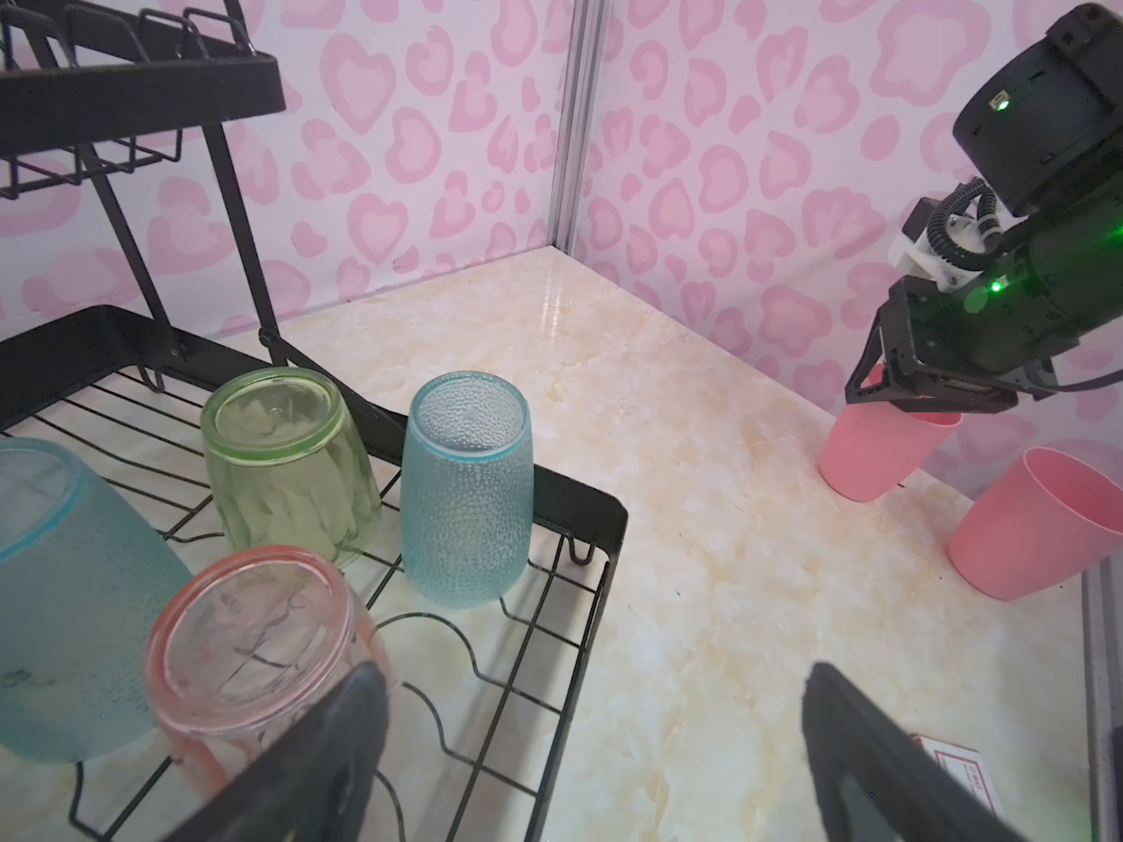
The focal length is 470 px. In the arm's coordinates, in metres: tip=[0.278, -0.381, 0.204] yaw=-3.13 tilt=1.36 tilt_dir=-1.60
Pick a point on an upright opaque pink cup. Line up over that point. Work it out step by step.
Upright opaque pink cup: pixel (880, 451)
Spot straight below the gripper: below the image
Error right in the image ~ 0.274 m
Error up in the image ~ 0.252 m
Image right, in the arm's axes = (cos(yaw), sin(yaw)) = (cos(-3.13), sin(-3.13)) = (-1.000, -0.012)
Image up, in the arm's axes = (-sin(yaw), cos(yaw)) = (0.012, -1.000)
Move = error right * image right + error up * image up = 0.274 * (-1.000, -0.012) + 0.252 * (0.012, -1.000) = (-0.271, -0.255) m
Goal = tip + move = (0.278, -0.381) + (-0.271, -0.255) = (0.007, -0.636) m
Distance to move = sqrt((-0.271)**2 + (-0.255)**2) = 0.372 m
Already lined up (within 0.02 m)? 0.372 >= 0.02, so no
